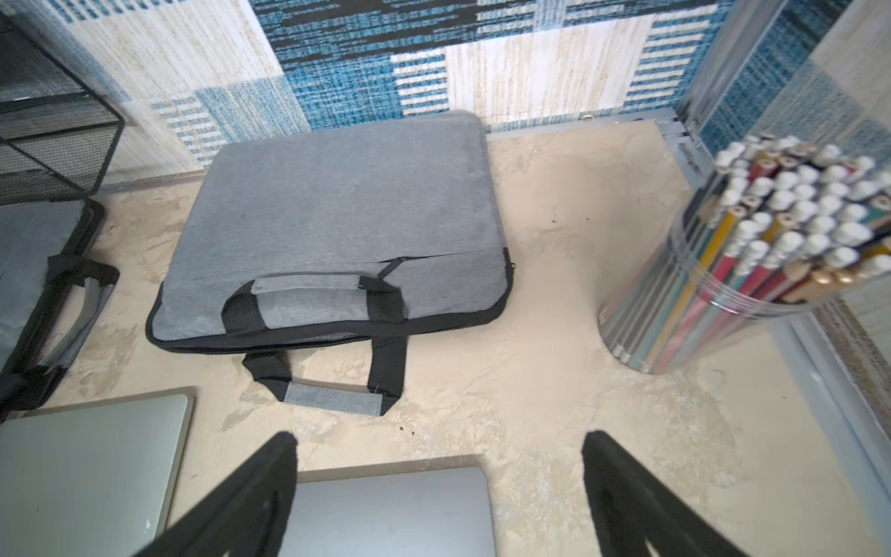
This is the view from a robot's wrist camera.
1. Looking at the picture, what's the actual width of the grey laptop bag at pixel (341, 240)?
Measured across, the grey laptop bag at pixel (341, 240) comes to 0.410 m.
2. When you look at this picture and think about how far things are from the camera, which would you say is nearer, the grey laptop bag at pixel (341, 240) or the pencil cup at pixel (682, 306)?
From the camera's viewpoint, the closer of the grey laptop bag at pixel (341, 240) and the pencil cup at pixel (682, 306) is the pencil cup.
